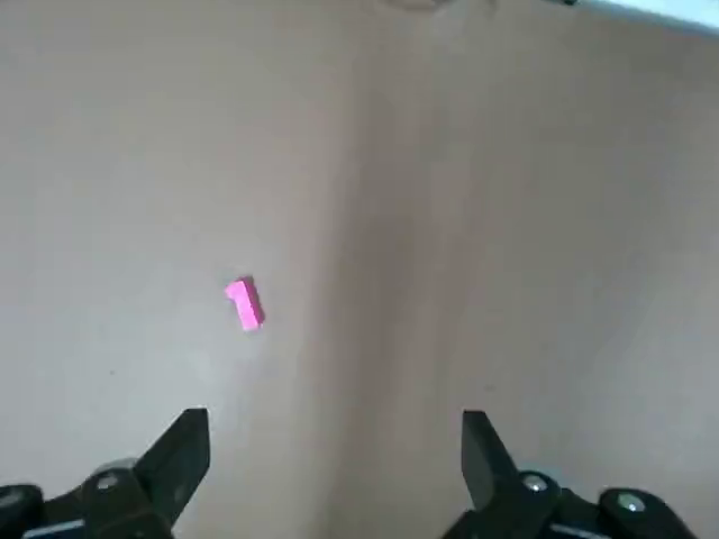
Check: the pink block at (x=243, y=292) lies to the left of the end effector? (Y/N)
Y
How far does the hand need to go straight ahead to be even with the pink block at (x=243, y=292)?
Along where the gripper points, the separation between its tips and the pink block at (x=243, y=292) is 0.177 m.
